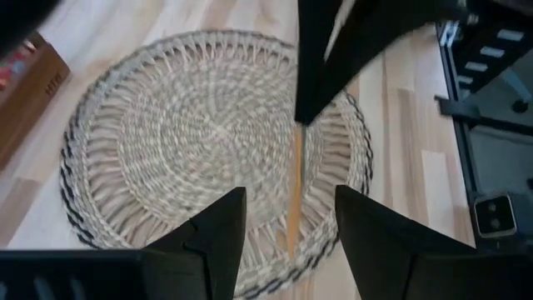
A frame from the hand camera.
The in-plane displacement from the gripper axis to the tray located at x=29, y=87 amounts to 11.1 inches left and 0.9 inches up.
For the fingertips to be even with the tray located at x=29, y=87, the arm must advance 8.4 inches.
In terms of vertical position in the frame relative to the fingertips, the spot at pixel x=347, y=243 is further down.
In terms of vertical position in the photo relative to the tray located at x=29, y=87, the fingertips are further down.
